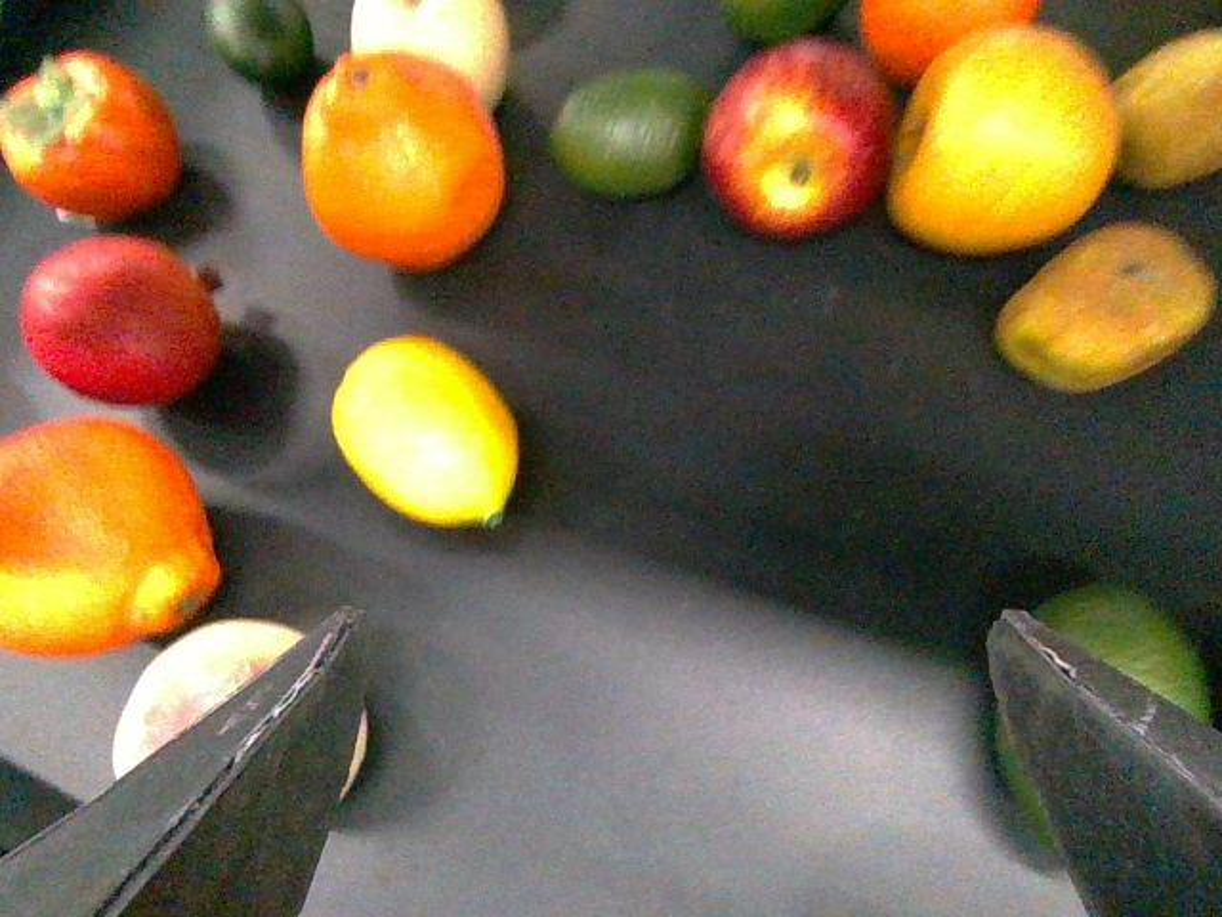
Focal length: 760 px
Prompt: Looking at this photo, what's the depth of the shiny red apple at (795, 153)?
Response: It's about 312 mm away.

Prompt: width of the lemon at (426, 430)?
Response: Roughly 79 mm.

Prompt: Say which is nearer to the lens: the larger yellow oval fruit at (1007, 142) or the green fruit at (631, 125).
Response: The larger yellow oval fruit, by the look of it.

